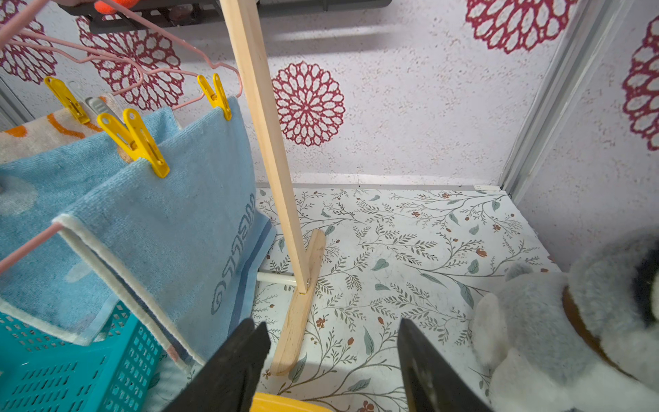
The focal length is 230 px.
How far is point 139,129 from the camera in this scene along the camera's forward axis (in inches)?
7.32

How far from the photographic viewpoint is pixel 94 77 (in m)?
0.53

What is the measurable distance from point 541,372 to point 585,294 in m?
0.08

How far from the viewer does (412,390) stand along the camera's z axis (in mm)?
82

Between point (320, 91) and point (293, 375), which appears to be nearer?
point (293, 375)

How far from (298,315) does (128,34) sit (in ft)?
1.98

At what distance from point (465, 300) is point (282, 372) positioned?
0.890ft

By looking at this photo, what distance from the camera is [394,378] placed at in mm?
277

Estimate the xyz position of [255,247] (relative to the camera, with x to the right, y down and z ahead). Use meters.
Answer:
(-0.129, 0.077, 0.416)

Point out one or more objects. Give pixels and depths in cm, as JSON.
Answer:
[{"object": "plush husky", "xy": [570, 321], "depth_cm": 19.3}]

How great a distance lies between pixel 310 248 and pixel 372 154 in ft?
0.90

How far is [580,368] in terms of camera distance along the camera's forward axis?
0.597 feet

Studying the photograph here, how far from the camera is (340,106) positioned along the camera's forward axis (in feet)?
1.66

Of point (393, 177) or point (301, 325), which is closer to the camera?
point (301, 325)

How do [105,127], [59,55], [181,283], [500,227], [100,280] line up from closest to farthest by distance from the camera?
[105,127], [181,283], [100,280], [500,227], [59,55]

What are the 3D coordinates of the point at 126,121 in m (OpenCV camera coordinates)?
(-0.153, -0.058, 0.176)

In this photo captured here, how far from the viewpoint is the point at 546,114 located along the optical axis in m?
0.43

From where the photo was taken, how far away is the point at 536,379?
20.6 cm
